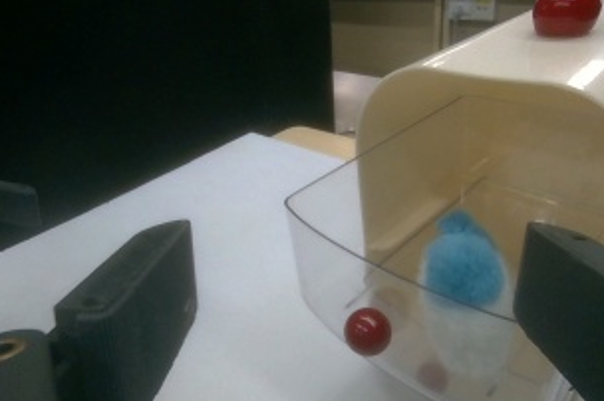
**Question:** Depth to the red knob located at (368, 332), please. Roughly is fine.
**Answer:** 0.15 metres.

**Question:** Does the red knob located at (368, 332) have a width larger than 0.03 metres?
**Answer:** No.

